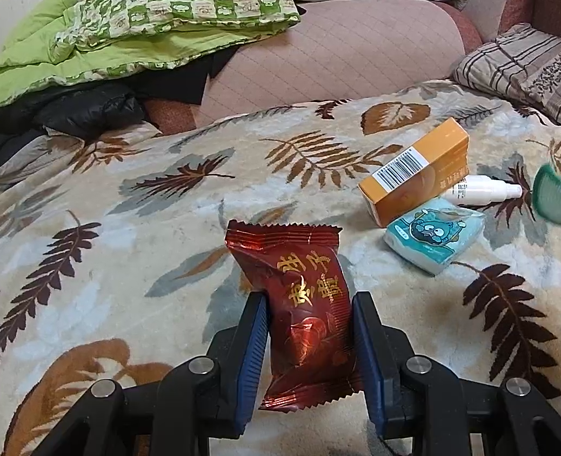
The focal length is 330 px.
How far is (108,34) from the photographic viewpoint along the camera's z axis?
45.8cm

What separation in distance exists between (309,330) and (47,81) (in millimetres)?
591

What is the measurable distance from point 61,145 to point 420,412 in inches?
23.90

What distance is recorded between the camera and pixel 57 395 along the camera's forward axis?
0.162 meters

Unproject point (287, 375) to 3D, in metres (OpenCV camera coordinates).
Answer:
(0.002, 0.050, 0.105)

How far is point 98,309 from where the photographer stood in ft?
0.747

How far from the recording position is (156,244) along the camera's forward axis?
0.940 ft

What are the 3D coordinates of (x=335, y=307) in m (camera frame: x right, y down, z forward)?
(0.018, 0.027, 0.110)

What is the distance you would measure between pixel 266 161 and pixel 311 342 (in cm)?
31.3

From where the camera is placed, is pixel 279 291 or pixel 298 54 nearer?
pixel 279 291

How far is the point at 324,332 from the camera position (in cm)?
10.5

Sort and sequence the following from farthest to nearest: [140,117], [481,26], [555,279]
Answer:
[481,26], [140,117], [555,279]

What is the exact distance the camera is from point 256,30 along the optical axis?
53.4cm

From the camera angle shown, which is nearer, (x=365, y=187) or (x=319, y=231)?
(x=319, y=231)

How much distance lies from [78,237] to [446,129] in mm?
372

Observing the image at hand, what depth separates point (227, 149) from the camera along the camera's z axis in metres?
0.441

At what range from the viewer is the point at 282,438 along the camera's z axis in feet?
0.467

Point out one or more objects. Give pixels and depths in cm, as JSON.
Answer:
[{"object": "orange box", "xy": [420, 177], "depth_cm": 24.5}]
